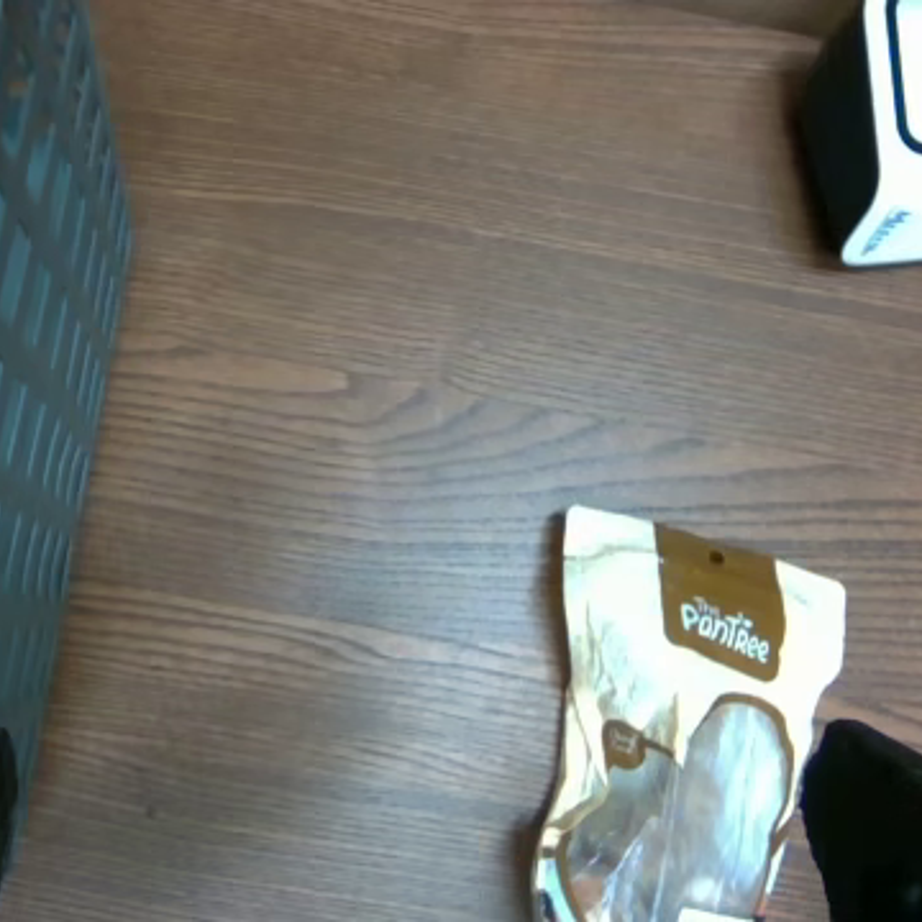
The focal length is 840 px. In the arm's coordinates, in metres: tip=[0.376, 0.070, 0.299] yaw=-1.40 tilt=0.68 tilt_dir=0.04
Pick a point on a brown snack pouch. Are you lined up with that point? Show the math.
Brown snack pouch: at (708, 626)
Where the gripper would land if lowered straight down: (332, 673)
Offset right in the picture ≈ 0.166 m
Offset up in the picture ≈ 0.022 m
Picture right, in the arm's axes = (cos(yaw), sin(yaw)) = (cos(-1.40), sin(-1.40)) = (0.170, -0.985)
Picture up, in the arm's axes = (-sin(yaw), cos(yaw)) = (0.985, 0.170)
Move = offset right × picture right + offset up × picture up = 0.166 × (0.170, -0.985) + 0.022 × (0.985, 0.170) = (0.050, -0.160) m
Target = tip + move = (0.376, 0.070) + (0.050, -0.160) = (0.426, -0.090) m
Distance to move = √(0.050² + (-0.160)²) = 0.168 m
Lined up (within 0.02 m)? 0.168 ≥ 0.02, so no
